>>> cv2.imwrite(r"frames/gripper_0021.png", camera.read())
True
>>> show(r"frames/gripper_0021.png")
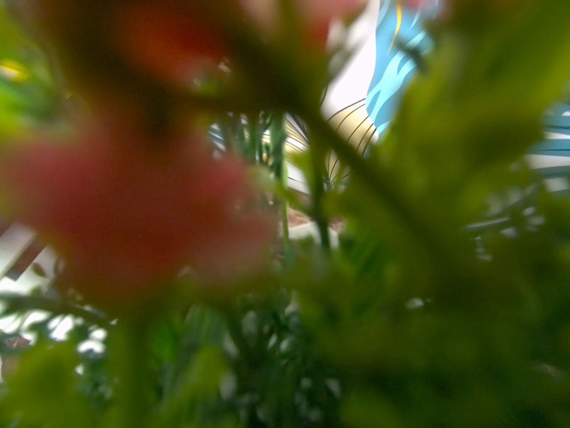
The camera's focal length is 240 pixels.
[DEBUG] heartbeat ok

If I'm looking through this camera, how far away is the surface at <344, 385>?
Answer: Around 0.066m.
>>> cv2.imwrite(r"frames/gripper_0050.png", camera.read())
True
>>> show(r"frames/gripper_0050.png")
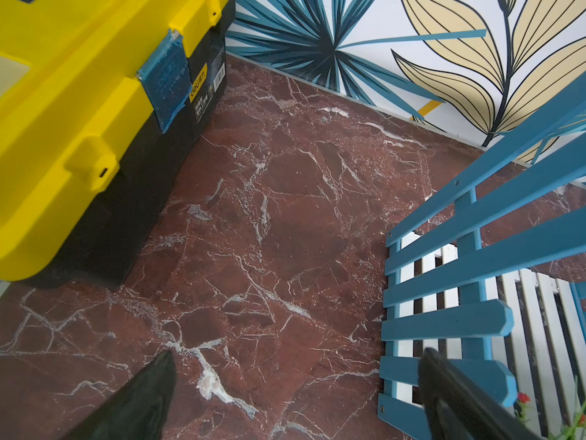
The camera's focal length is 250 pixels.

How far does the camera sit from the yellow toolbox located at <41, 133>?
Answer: Roughly 0.141m.
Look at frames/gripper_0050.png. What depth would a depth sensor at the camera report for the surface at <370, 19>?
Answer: Approximately 0.379m.
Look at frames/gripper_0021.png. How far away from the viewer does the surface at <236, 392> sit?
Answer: I'd estimate 0.070m.
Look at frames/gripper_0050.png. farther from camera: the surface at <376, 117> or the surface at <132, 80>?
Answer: The surface at <376, 117> is further away.
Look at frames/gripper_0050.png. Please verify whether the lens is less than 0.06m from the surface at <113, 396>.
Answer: Nope.
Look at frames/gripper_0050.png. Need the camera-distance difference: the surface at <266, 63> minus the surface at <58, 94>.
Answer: It's 0.329m farther away.
